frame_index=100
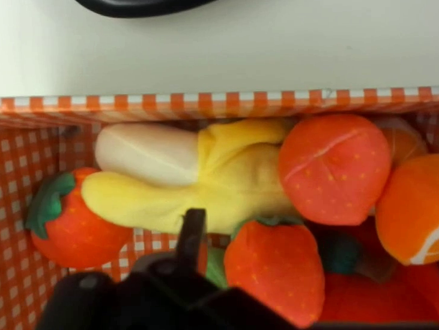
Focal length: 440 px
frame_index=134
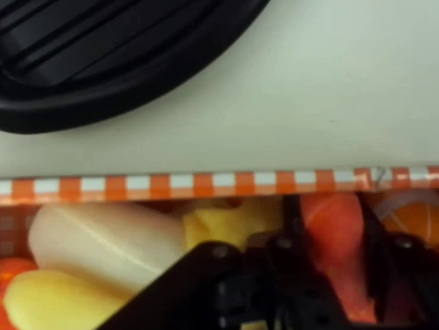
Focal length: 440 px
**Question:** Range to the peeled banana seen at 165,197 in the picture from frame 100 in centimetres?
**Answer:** 21.5 cm

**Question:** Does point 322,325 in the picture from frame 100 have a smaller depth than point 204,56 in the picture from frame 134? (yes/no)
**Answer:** Yes

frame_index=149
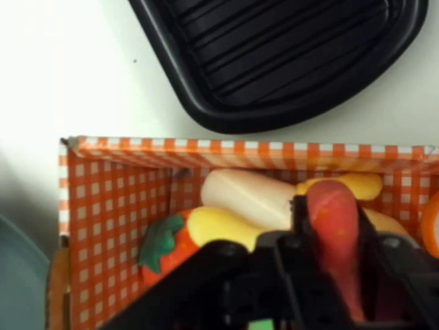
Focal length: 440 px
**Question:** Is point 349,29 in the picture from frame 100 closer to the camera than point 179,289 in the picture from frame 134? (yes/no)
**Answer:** No

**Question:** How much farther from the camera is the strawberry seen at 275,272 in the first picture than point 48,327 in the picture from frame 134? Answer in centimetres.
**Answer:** 4.9 cm

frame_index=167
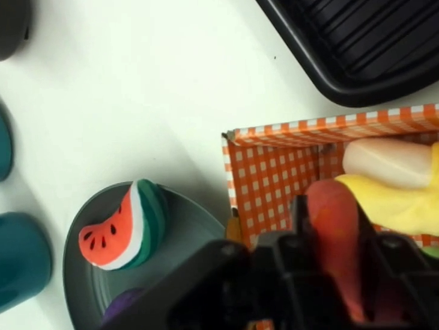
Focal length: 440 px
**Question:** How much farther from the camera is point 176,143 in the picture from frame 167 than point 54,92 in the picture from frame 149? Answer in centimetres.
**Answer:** 10.2 cm

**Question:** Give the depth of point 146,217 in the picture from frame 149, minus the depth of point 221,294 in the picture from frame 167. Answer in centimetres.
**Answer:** 16.2 cm

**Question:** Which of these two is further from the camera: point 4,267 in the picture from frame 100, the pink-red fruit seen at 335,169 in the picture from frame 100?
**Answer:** Point 4,267 in the picture from frame 100

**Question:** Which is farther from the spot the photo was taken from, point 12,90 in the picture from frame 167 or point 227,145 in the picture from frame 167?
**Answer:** Point 12,90 in the picture from frame 167

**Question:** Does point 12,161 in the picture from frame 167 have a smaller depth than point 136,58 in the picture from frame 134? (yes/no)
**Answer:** No

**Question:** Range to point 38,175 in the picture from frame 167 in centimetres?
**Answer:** 54.6 cm

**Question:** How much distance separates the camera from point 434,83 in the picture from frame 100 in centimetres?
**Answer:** 26.6 cm

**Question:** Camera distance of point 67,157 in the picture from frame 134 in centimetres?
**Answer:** 20.8 cm

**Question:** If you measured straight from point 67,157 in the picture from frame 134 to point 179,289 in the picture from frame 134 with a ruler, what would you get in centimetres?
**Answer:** 12.3 cm

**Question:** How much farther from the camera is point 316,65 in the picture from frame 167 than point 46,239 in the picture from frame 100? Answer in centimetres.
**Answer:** 6.9 cm

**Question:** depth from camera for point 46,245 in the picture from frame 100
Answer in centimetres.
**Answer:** 23.3 cm

